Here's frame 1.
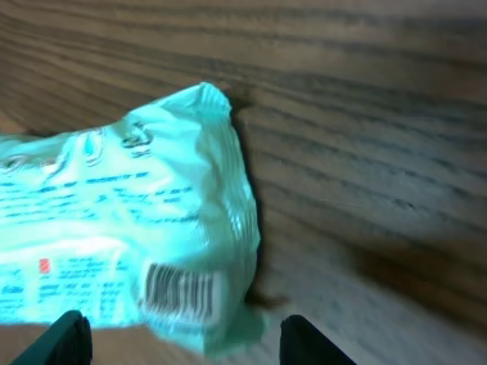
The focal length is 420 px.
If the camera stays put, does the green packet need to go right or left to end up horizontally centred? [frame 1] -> right
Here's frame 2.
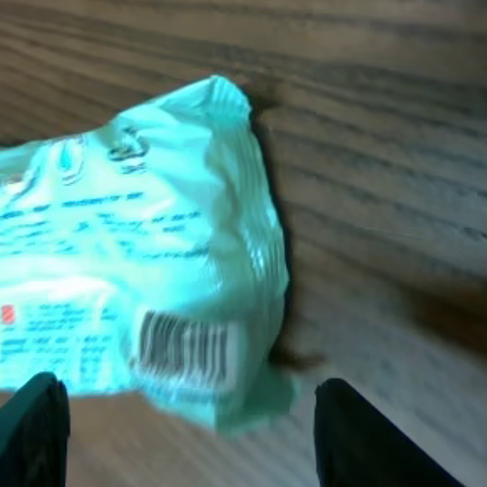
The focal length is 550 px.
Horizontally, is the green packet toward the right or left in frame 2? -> left
